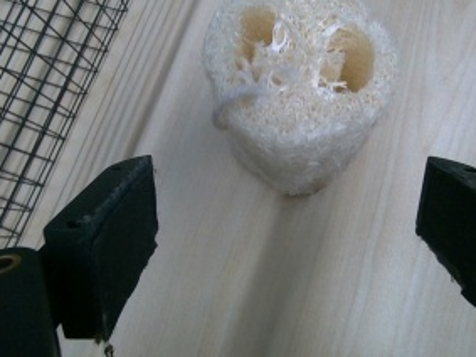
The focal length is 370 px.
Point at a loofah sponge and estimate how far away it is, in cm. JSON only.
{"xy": [301, 56], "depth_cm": 11.2}
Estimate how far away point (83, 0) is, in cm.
20.7
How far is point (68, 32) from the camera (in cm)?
20.4
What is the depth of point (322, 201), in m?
0.179
